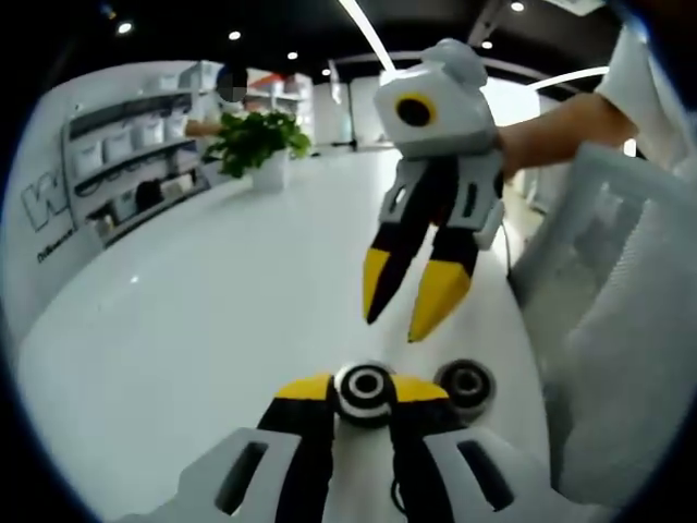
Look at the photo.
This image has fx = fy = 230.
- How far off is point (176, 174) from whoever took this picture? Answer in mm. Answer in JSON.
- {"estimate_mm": 1930}
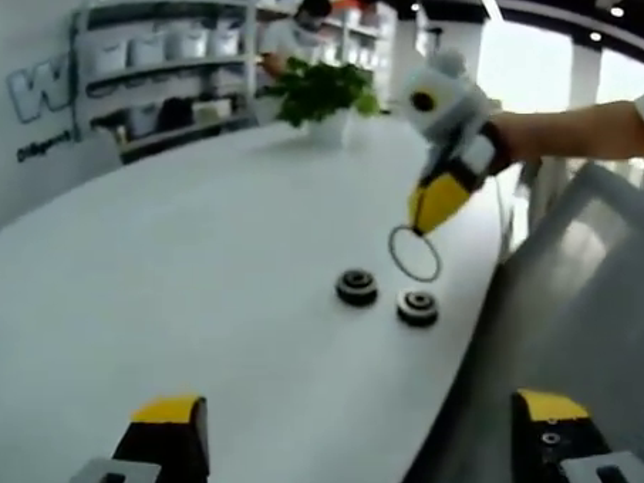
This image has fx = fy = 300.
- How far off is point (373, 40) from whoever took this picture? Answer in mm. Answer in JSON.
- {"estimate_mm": 3634}
